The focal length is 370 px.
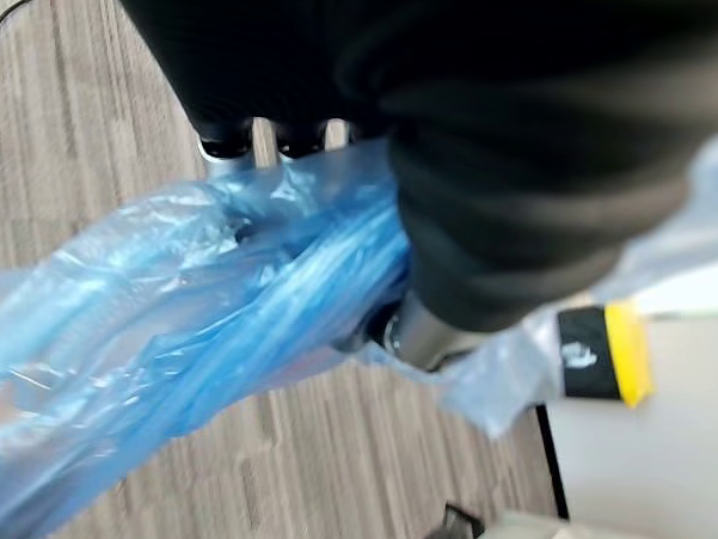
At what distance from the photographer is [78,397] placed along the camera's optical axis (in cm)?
10.2

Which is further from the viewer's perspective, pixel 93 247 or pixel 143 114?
pixel 143 114

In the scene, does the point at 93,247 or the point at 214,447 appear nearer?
the point at 93,247

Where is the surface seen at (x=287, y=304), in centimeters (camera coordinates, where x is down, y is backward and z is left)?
(1.1, -11.4, 2.2)

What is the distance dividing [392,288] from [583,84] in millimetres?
79

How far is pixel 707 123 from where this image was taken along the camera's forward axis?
0.161ft

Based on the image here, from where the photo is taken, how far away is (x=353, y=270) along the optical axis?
0.117 m

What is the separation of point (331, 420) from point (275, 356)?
73.5 centimetres

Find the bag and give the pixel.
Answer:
(178, 326)

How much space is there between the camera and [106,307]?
0.361 ft

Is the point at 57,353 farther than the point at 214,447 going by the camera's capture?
No

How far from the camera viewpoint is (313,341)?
12.0 cm

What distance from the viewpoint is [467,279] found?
3.04 inches

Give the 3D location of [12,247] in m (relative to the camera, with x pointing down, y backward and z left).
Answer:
(-0.027, -0.485, 0.442)

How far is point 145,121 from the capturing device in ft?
2.034

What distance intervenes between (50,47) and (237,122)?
66.0 cm

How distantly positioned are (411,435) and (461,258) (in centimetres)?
96.5

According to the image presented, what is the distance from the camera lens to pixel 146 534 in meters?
0.528
